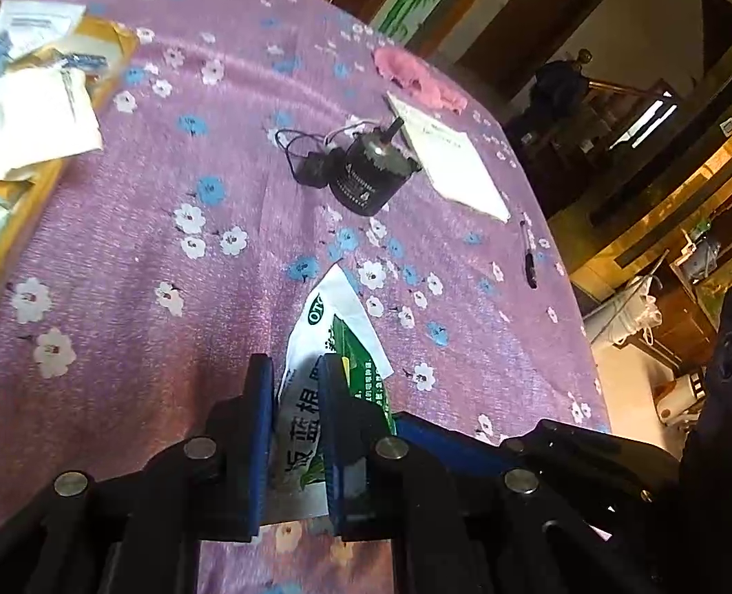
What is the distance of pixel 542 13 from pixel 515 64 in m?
0.638

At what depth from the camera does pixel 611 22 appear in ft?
10.784

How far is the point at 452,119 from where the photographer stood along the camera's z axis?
668mm

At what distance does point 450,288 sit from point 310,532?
255 mm

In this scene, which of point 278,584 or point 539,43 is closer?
point 278,584

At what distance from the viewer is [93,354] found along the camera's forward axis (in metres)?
0.176

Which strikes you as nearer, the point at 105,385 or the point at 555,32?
the point at 105,385

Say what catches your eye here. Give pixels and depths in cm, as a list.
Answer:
- dark pen [529,253]: 55.4 cm
- purple cloth [150,219]: 23.5 cm
- white paper sheet [453,164]: 54.9 cm
- fuzzy pink cloth [419,78]: 64.4 cm
- squat black cylinder [367,174]: 33.9 cm

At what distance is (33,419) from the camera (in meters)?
0.141

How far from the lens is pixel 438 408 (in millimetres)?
304

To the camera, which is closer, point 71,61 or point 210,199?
point 71,61

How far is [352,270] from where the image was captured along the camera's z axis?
0.323 m

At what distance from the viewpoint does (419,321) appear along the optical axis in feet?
1.121

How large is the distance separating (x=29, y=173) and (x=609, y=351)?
10.066 ft

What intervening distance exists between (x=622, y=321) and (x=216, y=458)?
102.68 inches

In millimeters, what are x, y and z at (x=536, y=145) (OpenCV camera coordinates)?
(1434, -1179, 3113)

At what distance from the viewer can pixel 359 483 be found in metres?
0.077

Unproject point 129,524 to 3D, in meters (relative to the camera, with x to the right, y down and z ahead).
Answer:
(-0.036, 0.038, 0.053)
